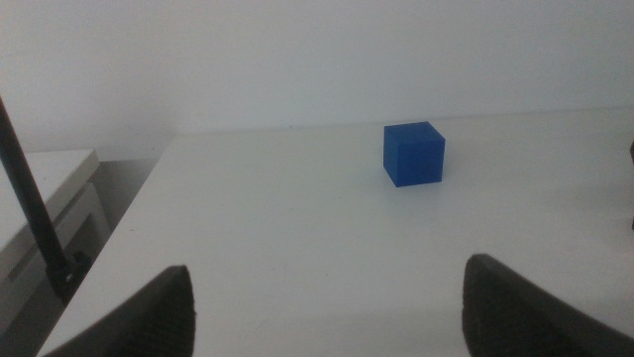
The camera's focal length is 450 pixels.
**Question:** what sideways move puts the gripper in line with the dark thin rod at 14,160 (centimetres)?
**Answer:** left 28.6 cm

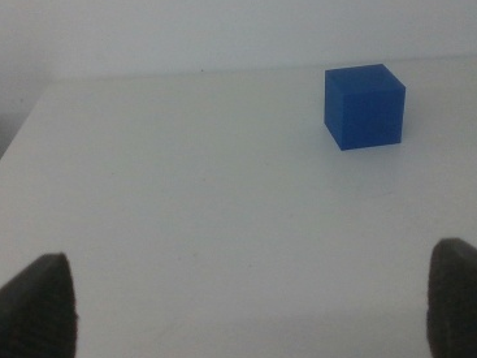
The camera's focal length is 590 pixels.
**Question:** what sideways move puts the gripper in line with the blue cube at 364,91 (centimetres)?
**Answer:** right 9.7 cm

